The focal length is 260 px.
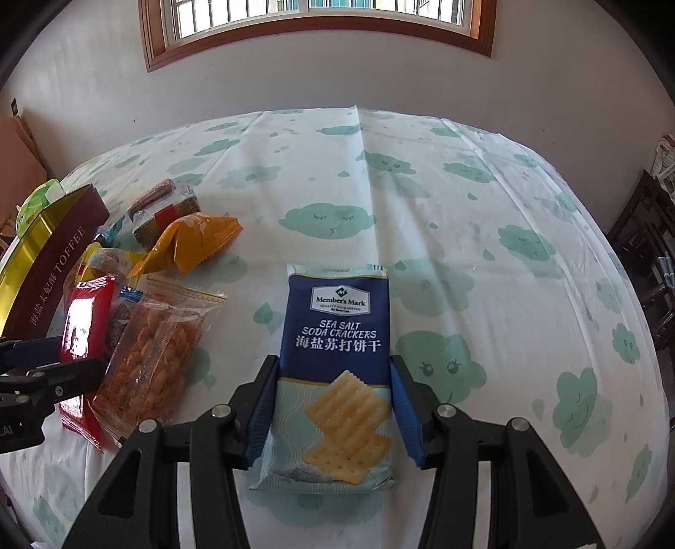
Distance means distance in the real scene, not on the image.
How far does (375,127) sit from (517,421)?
390mm

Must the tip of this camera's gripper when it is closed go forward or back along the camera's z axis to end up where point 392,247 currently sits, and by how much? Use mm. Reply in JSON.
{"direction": "forward", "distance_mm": 47}

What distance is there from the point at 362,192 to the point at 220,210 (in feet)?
0.415

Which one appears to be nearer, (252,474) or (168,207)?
(252,474)

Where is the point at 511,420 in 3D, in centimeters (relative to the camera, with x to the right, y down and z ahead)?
(6.0, 4.3, 6.4)

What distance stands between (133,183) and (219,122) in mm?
218

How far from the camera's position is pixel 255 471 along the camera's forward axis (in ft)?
0.314

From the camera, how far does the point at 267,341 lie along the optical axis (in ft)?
0.445

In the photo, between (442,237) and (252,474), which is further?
(442,237)

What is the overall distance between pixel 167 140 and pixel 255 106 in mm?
737

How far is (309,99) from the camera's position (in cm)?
86.7

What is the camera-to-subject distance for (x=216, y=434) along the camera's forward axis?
6.4 centimetres

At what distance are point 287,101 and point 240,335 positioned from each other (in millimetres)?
1119

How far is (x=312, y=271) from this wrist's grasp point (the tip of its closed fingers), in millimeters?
50

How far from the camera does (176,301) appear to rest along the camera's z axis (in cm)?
12.9

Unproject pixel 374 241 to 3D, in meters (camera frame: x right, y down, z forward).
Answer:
(0.030, -0.035, 0.179)

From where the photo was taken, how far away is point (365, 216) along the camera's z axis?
0.196 meters

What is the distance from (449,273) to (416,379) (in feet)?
0.257

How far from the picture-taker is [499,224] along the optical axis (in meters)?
0.198

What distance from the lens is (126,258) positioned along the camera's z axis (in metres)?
0.161

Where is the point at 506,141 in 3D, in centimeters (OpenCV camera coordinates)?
(34.2, -29.4, 35.8)

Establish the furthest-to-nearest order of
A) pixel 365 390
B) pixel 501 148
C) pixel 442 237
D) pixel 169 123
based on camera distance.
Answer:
pixel 169 123
pixel 501 148
pixel 442 237
pixel 365 390

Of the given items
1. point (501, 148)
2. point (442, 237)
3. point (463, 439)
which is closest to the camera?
point (463, 439)

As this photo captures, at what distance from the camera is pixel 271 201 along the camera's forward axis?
0.210 meters

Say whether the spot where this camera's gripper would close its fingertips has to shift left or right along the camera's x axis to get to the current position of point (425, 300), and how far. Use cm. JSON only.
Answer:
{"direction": "right", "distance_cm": 5.5}

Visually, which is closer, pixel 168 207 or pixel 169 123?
pixel 168 207

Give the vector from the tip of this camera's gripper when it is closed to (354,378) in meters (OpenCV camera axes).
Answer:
(0.008, 0.000, -0.023)
